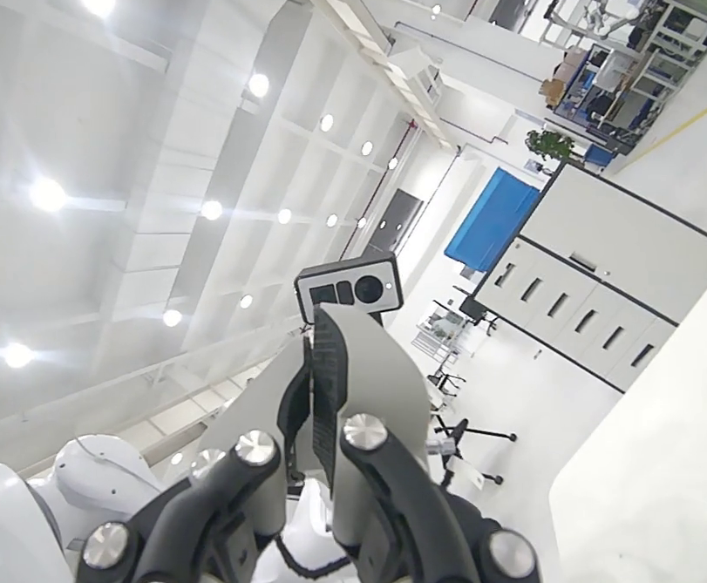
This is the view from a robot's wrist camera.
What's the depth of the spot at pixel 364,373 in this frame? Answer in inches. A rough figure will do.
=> 4
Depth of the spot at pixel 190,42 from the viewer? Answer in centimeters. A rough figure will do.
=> 330
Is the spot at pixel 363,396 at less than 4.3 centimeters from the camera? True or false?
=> False
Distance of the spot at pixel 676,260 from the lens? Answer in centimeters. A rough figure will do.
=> 202
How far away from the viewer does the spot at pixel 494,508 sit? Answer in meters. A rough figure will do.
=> 2.84
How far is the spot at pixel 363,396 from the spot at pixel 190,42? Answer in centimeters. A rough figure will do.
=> 403
